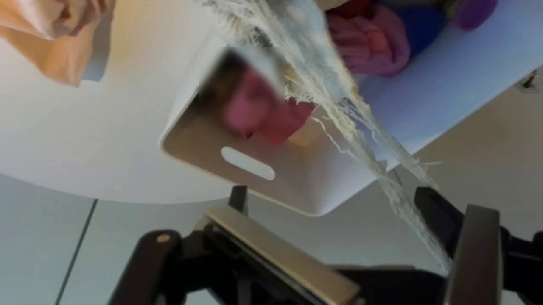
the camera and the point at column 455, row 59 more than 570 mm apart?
no
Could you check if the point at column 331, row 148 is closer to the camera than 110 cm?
yes
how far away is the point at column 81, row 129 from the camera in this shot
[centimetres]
54 cm
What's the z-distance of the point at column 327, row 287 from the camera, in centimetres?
7 cm
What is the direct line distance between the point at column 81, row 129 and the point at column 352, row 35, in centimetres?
47 cm
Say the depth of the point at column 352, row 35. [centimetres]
37 cm
